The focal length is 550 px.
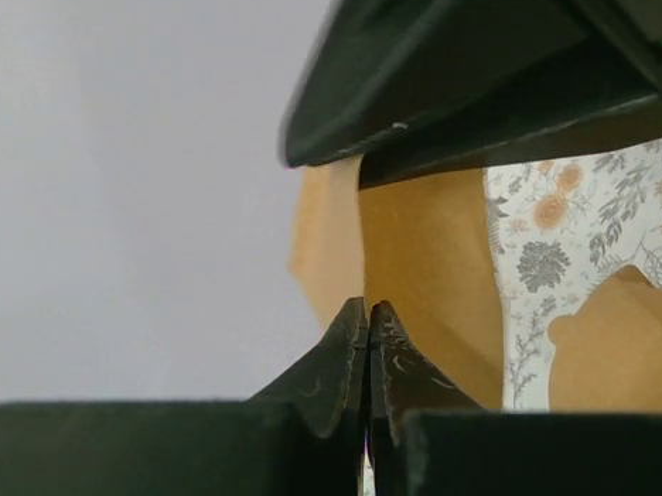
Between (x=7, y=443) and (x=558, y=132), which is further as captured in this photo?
(x=558, y=132)

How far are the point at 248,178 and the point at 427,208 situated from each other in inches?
19.56

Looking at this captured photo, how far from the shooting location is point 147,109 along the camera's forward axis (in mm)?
547

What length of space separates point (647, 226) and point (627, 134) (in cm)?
44.2

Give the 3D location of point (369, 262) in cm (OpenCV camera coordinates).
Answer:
(1.0, 0.3, 13.7)

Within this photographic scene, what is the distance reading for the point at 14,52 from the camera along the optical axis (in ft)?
1.586

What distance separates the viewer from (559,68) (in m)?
0.106

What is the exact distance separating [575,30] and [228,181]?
56.1 cm

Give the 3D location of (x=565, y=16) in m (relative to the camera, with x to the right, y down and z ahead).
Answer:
(0.032, -0.032, 0.072)

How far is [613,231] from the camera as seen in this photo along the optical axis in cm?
51.1

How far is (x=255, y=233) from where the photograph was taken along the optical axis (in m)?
0.659

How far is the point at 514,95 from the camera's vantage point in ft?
0.372

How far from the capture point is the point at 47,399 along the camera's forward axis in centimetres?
64.8

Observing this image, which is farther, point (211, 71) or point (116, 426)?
point (211, 71)

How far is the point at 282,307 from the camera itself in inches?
28.57

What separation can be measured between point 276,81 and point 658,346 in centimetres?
45.7

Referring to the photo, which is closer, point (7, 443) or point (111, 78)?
point (7, 443)

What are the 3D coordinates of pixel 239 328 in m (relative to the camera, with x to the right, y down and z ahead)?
(-0.114, 0.102, 0.714)

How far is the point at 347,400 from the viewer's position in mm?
78

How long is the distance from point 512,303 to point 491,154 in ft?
1.635

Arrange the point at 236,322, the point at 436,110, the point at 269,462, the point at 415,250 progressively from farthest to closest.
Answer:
the point at 236,322 > the point at 415,250 > the point at 436,110 > the point at 269,462

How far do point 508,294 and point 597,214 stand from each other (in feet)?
0.418

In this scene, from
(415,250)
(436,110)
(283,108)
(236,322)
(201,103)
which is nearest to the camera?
(436,110)
